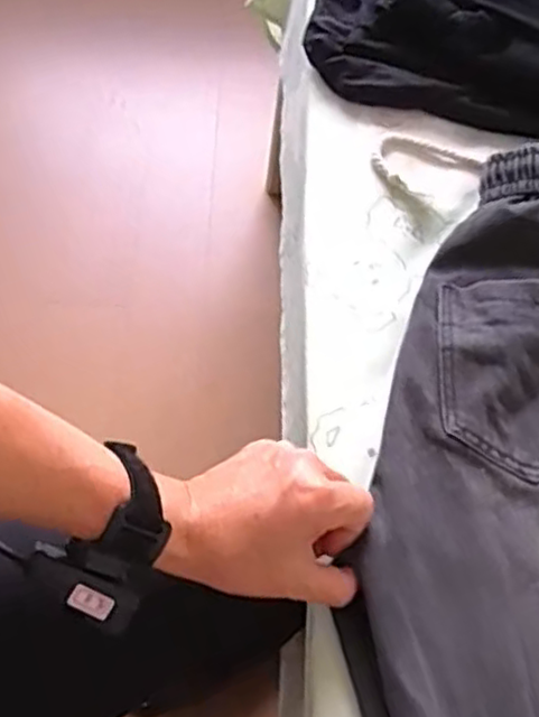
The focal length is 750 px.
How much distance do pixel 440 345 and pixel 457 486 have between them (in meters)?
0.105

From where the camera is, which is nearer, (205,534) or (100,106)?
(205,534)

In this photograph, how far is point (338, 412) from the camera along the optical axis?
0.570m

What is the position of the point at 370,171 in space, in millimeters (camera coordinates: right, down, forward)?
(92, -171, 679)

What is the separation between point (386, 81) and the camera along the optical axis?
70.6cm

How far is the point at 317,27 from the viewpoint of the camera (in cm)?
72.6

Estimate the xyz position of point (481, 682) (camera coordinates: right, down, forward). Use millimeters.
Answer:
(129, 196, 475)

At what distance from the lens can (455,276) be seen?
0.602m

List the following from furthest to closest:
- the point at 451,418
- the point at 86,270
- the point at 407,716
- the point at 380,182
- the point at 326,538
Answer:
the point at 86,270 → the point at 380,182 → the point at 451,418 → the point at 326,538 → the point at 407,716

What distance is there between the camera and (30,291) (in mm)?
1306

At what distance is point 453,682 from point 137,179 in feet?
3.572

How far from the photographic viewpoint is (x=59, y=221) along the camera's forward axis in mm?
1365

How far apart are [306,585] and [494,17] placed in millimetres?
549

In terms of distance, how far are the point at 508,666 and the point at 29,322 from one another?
0.995 metres

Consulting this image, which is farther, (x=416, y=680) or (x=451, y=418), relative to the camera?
(x=451, y=418)

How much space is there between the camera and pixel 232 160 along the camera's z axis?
4.694 ft

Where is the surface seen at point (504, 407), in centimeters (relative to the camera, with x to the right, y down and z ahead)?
(16.7, 3.4, 54.3)

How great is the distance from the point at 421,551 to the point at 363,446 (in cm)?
9.0

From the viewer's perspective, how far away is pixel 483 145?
708 millimetres

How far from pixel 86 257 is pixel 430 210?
2.635ft

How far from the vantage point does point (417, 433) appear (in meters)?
0.535

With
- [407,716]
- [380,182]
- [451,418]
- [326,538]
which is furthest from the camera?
[380,182]

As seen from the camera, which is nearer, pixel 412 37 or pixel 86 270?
pixel 412 37
